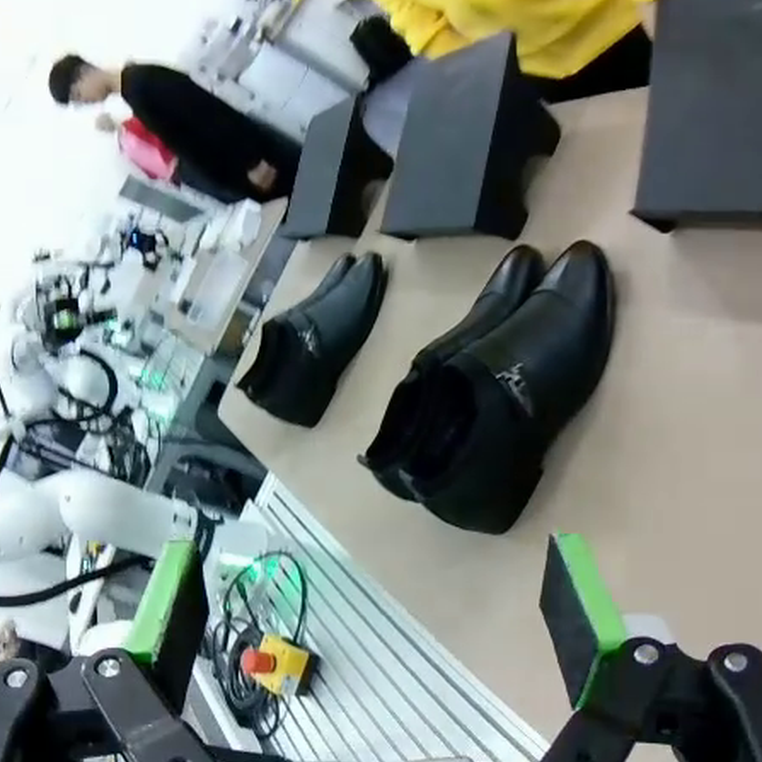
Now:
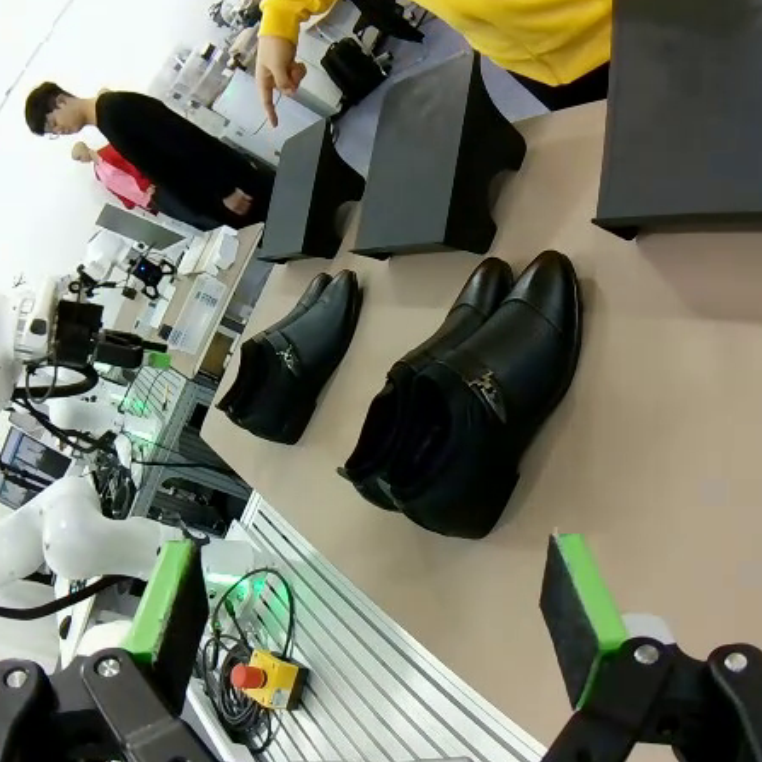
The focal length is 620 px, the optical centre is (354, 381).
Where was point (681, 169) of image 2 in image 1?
[722, 164]
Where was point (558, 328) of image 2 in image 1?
[589, 321]
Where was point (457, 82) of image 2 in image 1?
[493, 63]
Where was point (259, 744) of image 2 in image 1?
[266, 730]
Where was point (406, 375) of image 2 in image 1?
[432, 364]
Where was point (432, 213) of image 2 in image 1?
[461, 197]
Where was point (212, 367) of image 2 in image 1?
[231, 344]
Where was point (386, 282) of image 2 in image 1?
[412, 265]
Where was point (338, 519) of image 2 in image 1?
[355, 505]
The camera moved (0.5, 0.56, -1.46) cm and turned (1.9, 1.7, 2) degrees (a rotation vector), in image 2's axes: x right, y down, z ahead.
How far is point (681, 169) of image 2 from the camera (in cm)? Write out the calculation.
In image 1: (722, 164)
Lens distortion: too large to triangulate
Estimated depth ≈ 39.3 cm
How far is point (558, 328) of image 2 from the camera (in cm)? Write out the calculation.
In image 1: (589, 321)
Lens distortion: too large to triangulate
Estimated depth ≈ 50.4 cm
